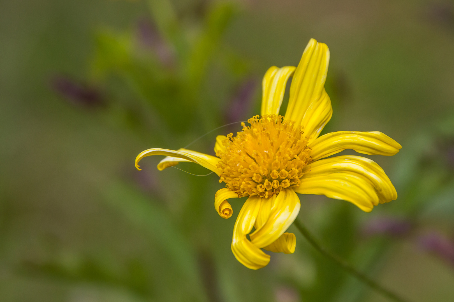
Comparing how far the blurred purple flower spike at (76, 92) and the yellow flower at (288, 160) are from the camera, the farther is the blurred purple flower spike.
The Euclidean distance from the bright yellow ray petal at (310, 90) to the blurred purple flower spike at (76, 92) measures 2 in.
